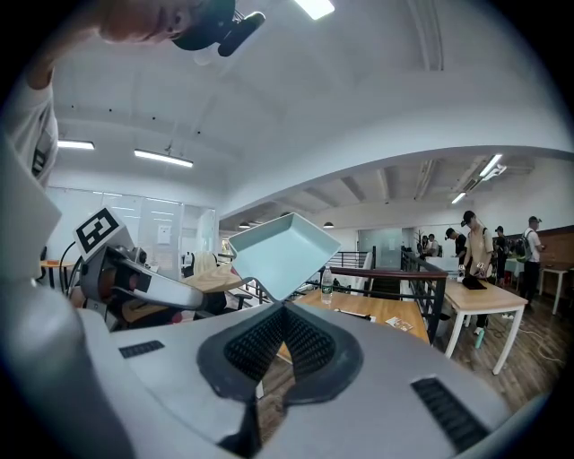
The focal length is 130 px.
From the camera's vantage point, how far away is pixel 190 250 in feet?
11.217

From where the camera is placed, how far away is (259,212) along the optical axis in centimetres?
693.6

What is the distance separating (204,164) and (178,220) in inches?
69.01

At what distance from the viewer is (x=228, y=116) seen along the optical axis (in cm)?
203.6

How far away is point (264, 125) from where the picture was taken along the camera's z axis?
7.656ft

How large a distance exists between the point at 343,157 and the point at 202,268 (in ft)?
6.725

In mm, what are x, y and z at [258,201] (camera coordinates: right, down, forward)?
(-565, -644, 2589)

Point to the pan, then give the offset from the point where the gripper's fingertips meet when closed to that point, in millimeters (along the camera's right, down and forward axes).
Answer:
[282, 251], offset (-3, -14, 192)

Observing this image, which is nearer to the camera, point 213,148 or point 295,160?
point 295,160

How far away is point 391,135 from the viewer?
105.1 cm

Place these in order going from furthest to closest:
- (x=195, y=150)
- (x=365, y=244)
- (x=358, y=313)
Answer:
(x=365, y=244), (x=195, y=150), (x=358, y=313)

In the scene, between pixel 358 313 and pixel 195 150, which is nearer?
pixel 358 313

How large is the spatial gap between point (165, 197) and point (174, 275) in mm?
1971

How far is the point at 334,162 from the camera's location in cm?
151.2

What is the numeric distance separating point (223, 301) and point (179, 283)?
1.703m

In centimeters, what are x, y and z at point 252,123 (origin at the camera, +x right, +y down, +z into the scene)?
(-71.5, -226.9, 226.8)

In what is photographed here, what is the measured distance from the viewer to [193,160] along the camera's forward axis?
2982 mm

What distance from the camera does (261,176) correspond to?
8.344 feet
